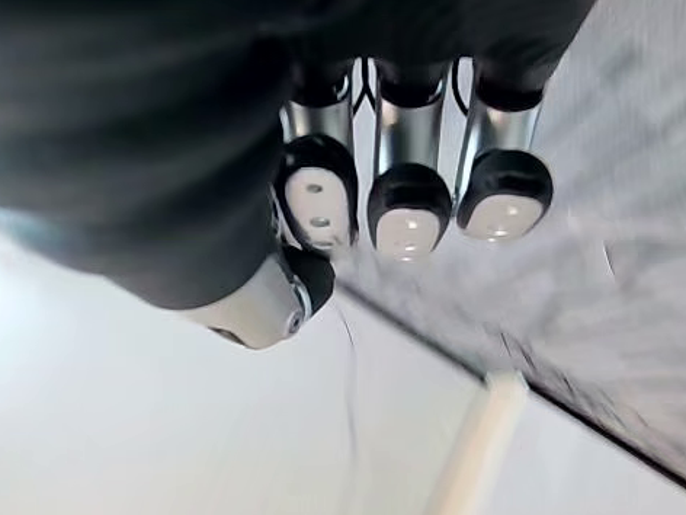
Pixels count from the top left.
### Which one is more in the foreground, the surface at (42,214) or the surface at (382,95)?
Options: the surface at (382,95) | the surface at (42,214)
the surface at (42,214)

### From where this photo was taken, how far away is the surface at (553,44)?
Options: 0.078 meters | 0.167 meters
0.078 meters

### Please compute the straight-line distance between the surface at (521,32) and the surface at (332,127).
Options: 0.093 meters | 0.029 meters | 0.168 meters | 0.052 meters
0.052 meters

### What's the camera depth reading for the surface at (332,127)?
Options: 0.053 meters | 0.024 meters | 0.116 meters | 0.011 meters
0.116 meters

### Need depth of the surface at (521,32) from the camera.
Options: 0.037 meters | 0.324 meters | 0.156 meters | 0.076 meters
0.076 meters

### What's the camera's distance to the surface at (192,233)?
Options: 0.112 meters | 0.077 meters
0.077 meters

